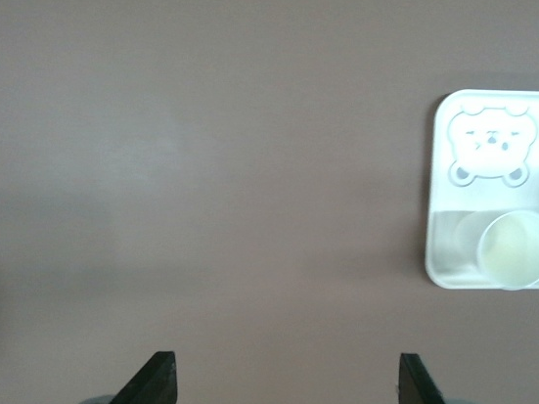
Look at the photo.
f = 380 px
Hit the cup sideways toward the nearest side edge of the frame. Which way is that, left or right?
(A) left
(B) right
Answer: (B) right
On a round trip from its current spot to the cup and back, does the gripper's return leg head left in the camera view?
(A) yes
(B) no
Answer: (A) yes
